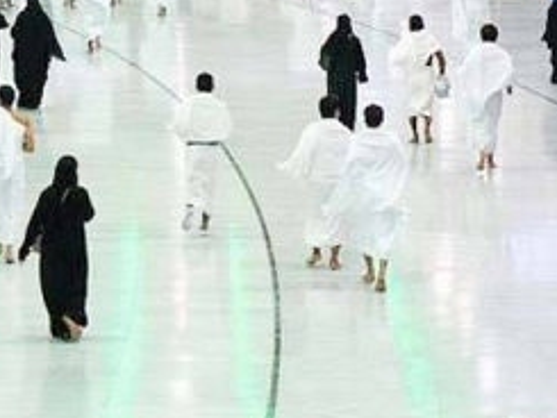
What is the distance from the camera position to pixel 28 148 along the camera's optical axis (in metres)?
22.2

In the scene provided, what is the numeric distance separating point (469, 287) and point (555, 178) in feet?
15.8

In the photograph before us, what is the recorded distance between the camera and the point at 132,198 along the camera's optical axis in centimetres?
2530

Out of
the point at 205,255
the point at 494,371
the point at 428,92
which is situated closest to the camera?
the point at 494,371

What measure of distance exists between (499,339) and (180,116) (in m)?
4.12

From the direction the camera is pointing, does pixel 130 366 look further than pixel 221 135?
No

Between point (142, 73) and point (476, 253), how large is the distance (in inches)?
425

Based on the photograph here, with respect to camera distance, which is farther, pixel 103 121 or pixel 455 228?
pixel 103 121

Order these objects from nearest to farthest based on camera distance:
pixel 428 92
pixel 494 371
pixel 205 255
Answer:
pixel 494 371 → pixel 205 255 → pixel 428 92

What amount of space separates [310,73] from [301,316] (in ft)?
41.5

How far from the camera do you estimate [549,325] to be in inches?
802

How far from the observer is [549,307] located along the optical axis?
20972 mm

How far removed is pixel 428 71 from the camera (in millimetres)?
27840

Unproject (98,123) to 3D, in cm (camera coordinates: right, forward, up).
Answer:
(-167, 2945, 79)

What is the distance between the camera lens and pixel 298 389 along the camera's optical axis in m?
18.5

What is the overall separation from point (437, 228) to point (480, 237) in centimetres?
55

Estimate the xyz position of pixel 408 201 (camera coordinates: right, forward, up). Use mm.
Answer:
(1037, 25370, 64)

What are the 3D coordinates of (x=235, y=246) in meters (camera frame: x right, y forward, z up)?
(-0.32, 23.29, -0.28)

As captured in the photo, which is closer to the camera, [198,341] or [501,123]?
[198,341]

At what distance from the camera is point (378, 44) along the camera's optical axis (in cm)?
3575

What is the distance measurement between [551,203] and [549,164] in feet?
6.82

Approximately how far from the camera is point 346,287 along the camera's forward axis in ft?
71.2

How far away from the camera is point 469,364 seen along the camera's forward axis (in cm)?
1923
